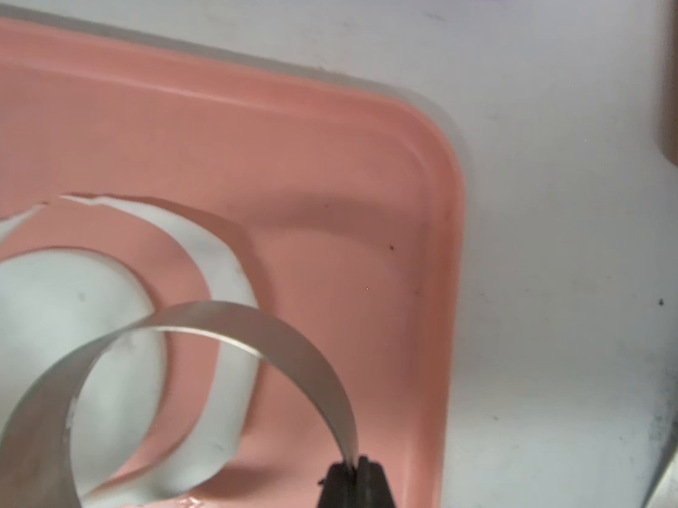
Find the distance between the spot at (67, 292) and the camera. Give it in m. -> 0.141 meters
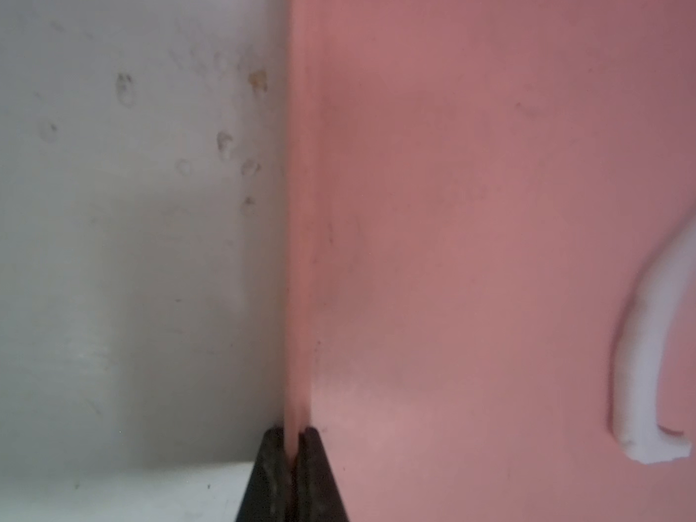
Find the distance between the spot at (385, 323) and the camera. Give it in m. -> 0.098 meters
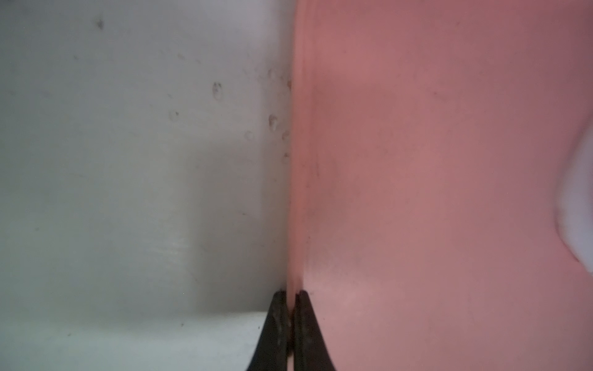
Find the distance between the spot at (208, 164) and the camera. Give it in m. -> 0.075 meters
